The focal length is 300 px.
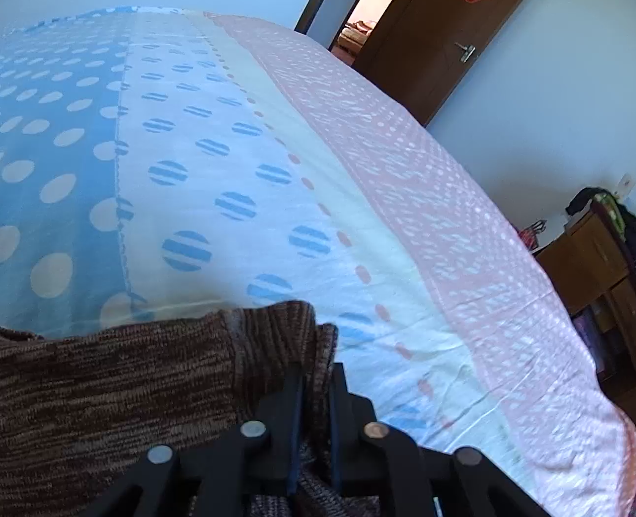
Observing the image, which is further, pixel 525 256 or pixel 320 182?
pixel 525 256

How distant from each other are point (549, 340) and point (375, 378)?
0.303 meters

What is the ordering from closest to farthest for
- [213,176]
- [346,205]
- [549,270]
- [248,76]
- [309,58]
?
1. [213,176]
2. [346,205]
3. [248,76]
4. [309,58]
5. [549,270]

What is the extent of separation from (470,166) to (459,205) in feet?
5.742

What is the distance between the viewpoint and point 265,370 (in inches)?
4.74

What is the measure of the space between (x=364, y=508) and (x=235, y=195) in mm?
214

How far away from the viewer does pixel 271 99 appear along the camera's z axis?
0.356m

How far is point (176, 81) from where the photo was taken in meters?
0.301

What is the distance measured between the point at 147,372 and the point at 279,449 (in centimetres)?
7.2

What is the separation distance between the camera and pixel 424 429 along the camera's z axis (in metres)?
0.167

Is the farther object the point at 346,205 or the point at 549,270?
the point at 549,270

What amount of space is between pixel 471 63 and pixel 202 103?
2.071 metres

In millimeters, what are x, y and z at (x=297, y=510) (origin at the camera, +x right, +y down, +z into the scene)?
(-8, 97, 87)

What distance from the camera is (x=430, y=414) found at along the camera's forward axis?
0.177m

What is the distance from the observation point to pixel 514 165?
62.17 inches

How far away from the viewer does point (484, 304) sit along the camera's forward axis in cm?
28.0

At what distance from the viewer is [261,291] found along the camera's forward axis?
18.0 centimetres

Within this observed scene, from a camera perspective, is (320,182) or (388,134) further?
(388,134)

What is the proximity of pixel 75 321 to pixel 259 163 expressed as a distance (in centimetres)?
19.5

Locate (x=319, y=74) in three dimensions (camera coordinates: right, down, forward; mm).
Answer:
(4, -365, 517)

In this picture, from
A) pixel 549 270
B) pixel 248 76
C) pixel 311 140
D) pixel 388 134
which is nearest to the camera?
pixel 311 140

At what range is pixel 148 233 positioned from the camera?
0.551 feet

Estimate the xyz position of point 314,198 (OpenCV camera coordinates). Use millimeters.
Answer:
(-3, -52, 258)
